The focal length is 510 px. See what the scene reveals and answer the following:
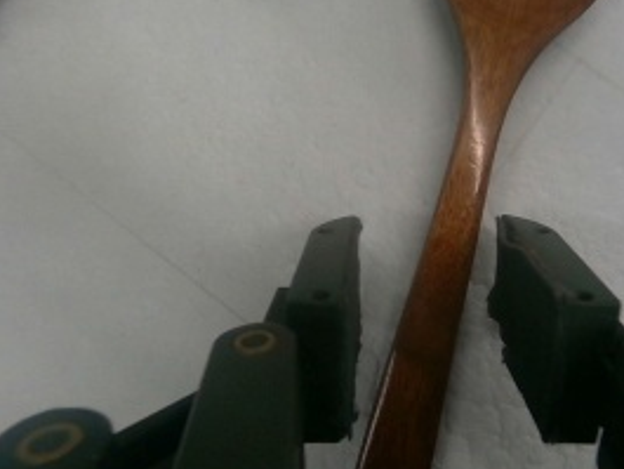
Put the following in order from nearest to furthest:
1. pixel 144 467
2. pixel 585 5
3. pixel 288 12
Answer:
pixel 144 467, pixel 585 5, pixel 288 12

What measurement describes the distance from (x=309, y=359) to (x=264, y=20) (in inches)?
3.30

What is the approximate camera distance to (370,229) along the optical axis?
0.375 ft

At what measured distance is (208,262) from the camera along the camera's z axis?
0.12 m

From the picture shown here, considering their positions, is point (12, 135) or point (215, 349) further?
point (12, 135)

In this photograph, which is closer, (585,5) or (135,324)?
(585,5)

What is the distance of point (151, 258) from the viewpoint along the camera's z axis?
0.12 meters

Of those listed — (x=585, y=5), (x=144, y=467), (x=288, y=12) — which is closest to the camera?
(x=144, y=467)

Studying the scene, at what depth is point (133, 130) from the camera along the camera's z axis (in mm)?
125

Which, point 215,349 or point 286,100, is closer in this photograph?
point 215,349

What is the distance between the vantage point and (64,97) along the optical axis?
12.8 cm

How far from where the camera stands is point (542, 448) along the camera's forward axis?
10.5 cm

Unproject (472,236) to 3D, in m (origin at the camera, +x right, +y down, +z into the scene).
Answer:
(0.032, 0.000, 0.099)

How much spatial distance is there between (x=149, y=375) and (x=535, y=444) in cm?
8.7

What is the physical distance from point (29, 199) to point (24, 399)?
1.80 inches

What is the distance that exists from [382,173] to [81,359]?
8.0 cm

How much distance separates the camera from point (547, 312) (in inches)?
2.70

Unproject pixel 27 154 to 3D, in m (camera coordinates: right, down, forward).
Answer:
(-0.066, -0.019, 0.129)

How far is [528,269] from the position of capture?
0.248 ft

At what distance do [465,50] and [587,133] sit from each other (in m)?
0.03

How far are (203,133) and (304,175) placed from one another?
2.6cm

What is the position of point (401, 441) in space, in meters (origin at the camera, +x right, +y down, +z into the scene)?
(0.017, 0.040, 0.097)

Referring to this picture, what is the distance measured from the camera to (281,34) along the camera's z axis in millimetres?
120
